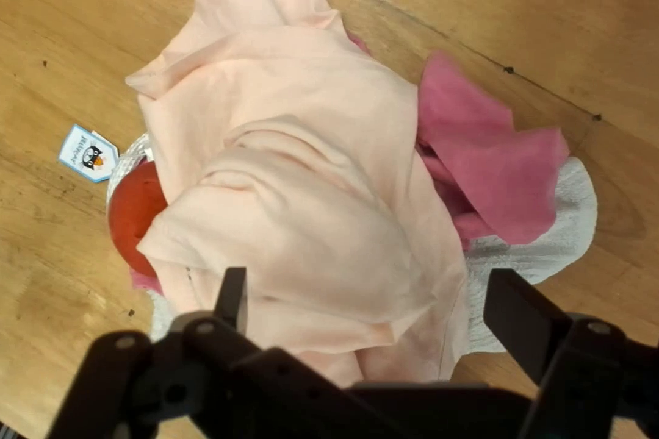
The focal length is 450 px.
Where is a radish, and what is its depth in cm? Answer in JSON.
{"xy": [134, 210], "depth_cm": 28.9}
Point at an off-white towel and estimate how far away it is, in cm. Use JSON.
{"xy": [576, 213], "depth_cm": 28.8}
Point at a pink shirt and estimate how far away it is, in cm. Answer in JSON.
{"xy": [495, 170], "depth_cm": 23.7}
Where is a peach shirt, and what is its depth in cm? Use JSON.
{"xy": [287, 225], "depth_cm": 20.3}
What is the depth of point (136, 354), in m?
0.102
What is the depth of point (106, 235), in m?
0.369
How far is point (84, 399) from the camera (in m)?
0.089
